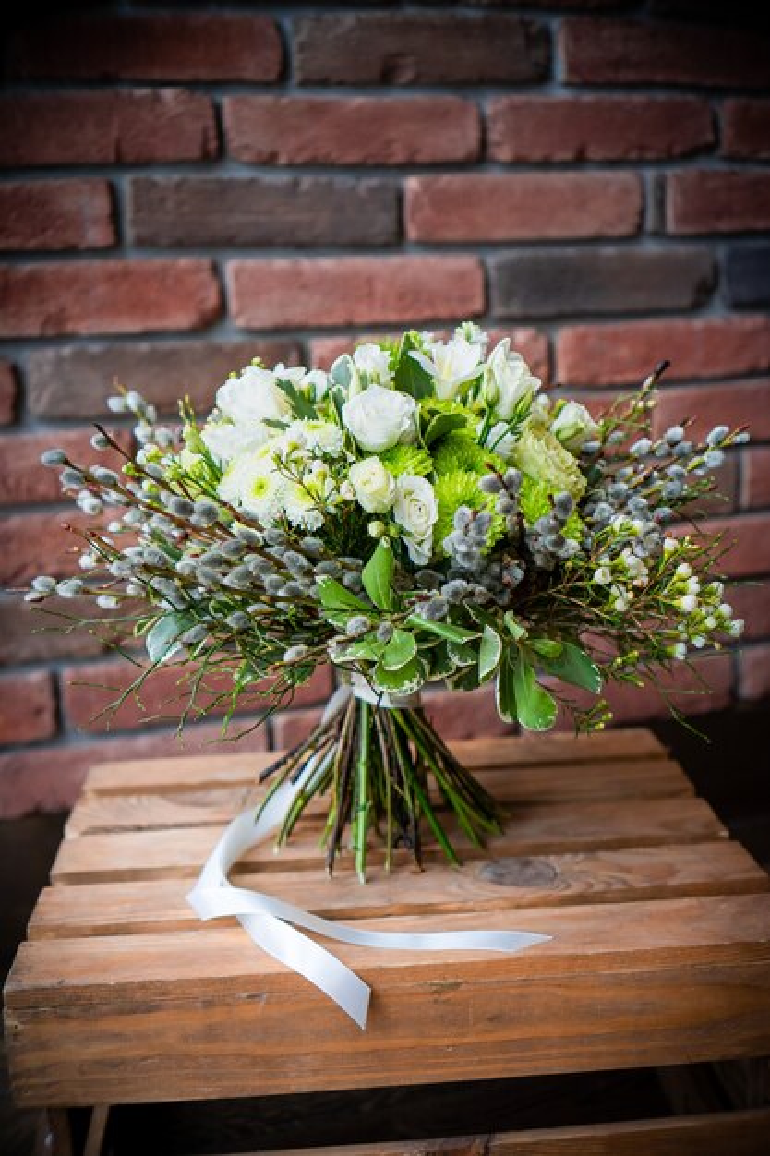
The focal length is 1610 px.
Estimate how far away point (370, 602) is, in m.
0.92
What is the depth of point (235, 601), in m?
0.93
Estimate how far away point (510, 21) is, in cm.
120.8
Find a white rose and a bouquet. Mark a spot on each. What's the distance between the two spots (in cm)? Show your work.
White rose: pixel (416, 516), depth ≈ 88.9 cm
Bouquet: pixel (405, 562), depth ≈ 94.2 cm
Gap in the image plane ≈ 2.5 cm
Depth gap = 94.2 - 88.9 = 5.3 cm
Total distance = √(gap in the image plane² + depth gap²) = √(2.5² + 5.3²) = 5.9 cm
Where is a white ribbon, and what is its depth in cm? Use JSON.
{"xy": [287, 916], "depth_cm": 94.7}
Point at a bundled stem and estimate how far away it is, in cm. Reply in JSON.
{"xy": [381, 783], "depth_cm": 102.6}
